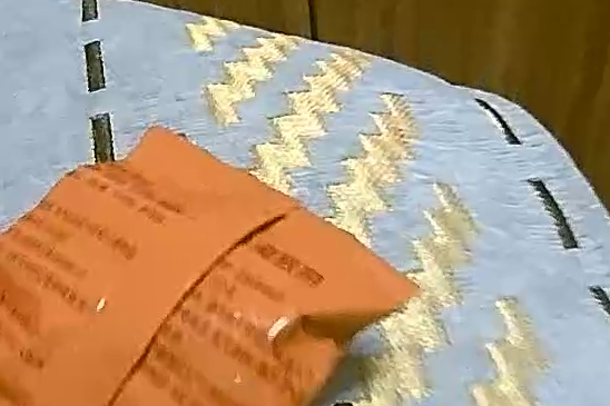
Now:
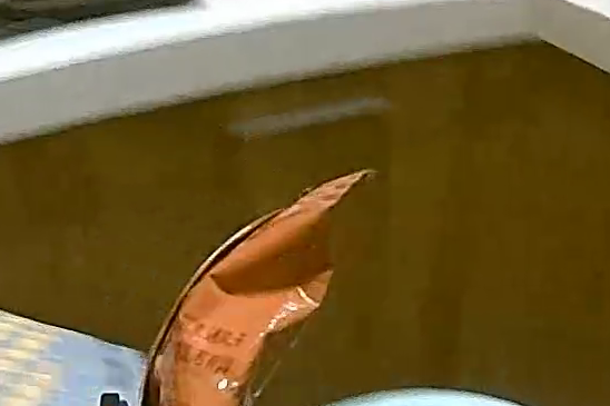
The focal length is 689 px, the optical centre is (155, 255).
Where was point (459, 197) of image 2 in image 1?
out of view
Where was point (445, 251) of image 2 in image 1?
out of view
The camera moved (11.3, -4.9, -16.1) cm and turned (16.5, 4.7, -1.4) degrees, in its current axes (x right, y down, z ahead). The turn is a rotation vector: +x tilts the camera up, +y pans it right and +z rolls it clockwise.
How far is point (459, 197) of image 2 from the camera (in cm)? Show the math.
In image 1: out of view, so can't triangulate
Depth by eye ≈ 66.0 cm
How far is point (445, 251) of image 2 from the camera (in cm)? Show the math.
In image 1: out of view, so can't triangulate
Depth by eye ≈ 69.6 cm
